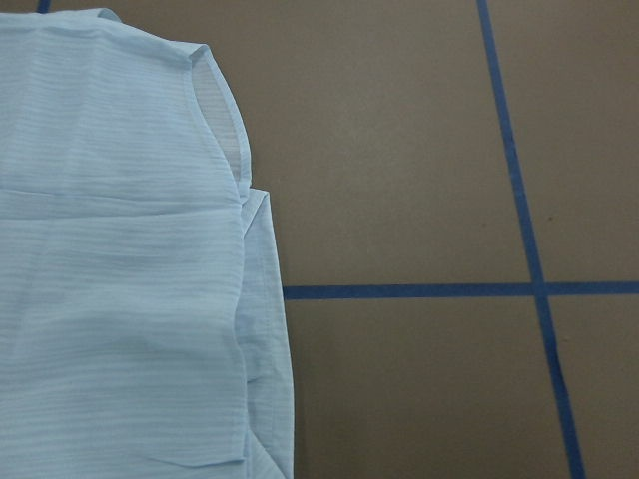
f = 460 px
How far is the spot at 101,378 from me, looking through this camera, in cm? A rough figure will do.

29 cm

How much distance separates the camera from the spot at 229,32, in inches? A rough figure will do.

16 in

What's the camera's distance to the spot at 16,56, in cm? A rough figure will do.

38 cm

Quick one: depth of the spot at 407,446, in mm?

295 mm

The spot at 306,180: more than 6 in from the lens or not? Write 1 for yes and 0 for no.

1

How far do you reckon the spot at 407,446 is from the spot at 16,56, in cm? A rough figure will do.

42 cm

